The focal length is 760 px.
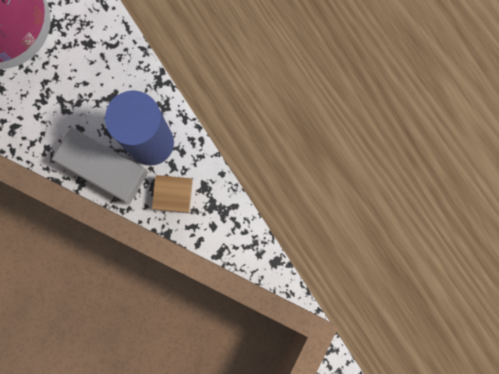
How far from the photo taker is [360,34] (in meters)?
1.276

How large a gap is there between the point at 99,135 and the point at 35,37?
0.074 m

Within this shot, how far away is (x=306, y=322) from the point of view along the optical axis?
40.8 cm

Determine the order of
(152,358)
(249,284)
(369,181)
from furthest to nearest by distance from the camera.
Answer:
(369,181) → (152,358) → (249,284)

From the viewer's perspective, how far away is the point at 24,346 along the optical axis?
476 millimetres

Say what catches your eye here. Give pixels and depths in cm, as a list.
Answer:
- cylinder (139, 127): 41.4 cm

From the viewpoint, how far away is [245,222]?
0.489 meters

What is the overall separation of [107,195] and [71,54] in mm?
98

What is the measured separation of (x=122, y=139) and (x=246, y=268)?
0.416 ft

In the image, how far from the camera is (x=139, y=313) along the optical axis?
47.9 cm

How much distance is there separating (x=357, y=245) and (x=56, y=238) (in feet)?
2.661

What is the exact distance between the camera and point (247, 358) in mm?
476

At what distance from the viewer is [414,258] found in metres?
1.233

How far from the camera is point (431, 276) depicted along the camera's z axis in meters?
1.230

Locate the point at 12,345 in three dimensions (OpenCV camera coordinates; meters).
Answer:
(-0.149, 0.100, 0.476)

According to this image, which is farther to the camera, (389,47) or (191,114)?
(389,47)

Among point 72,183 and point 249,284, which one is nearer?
point 249,284

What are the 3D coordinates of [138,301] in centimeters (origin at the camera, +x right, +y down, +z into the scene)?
(-7.0, 7.2, 48.0)
